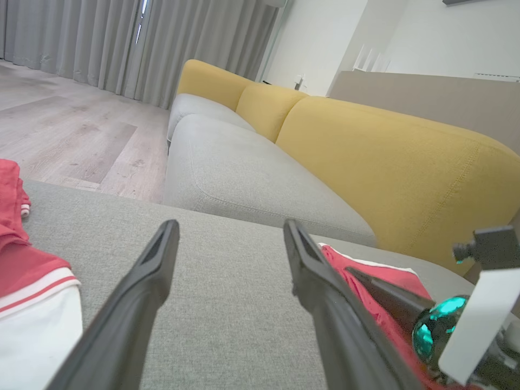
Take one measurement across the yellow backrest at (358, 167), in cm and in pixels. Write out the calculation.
Real size: about 109.9 cm
Edge pixels: (276, 141), (512, 217)
Apparent size = sqrt((512 - 276)^2 + (217 - 141)^2) = 248 px
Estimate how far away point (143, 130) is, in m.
2.128
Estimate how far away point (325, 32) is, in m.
1.971
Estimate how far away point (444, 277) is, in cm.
51.3
